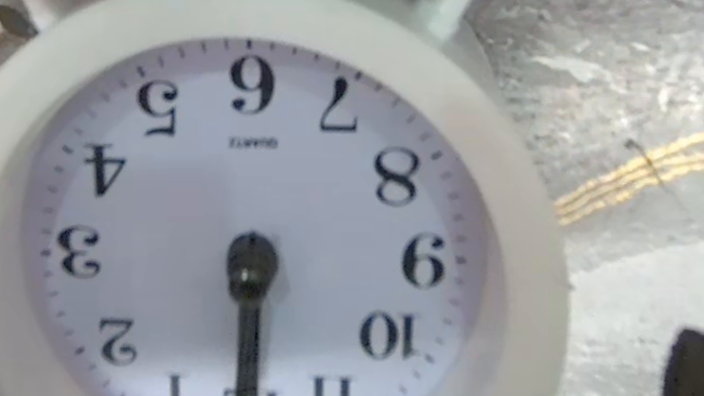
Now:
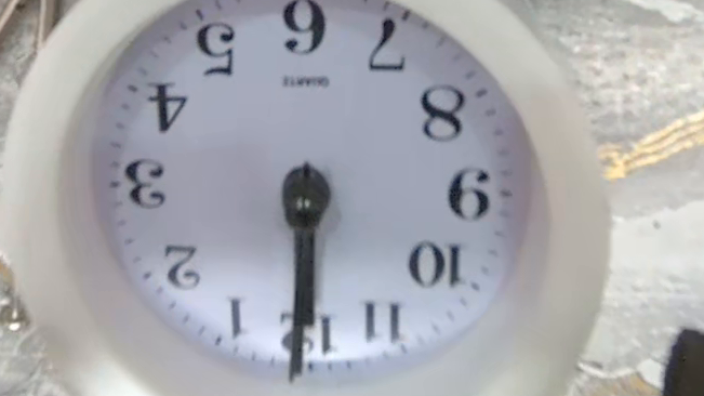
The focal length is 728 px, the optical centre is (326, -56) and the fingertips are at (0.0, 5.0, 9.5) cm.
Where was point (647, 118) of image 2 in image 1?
[559, 179]
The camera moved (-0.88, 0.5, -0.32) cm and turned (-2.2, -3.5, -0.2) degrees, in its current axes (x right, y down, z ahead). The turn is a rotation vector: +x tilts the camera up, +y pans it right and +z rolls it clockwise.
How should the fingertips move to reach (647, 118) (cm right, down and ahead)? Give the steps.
Match in image 1: (559, 179)
Lens distortion: small
Without the rotation = (559, 179) rotated by (2.2, 3.5, 0.2) degrees = (605, 154)
Shift in x = 605 - 647 = -42 px
Pixels from centre = 605 - 326 = 279 px
Depth = (focal length * move right - pixels from centre * move ahead) / shift = (728 * (-0.88) - 279 * (-0.32)) / (-42) = (-640.64 - (-89.28)) / (-42) = -551.36 / (-42) = 13.1 cm
Right of the camera ≈ 5.8 cm
Down from the camera ≈ 2.9 cm
Offset = (right, down, depth) - fingertips = (5.8, 2.9, 13.1) - (0.0, 5.0, 9.5) = (5.8, -2.1, 3.6) cm
Between the fingers? no
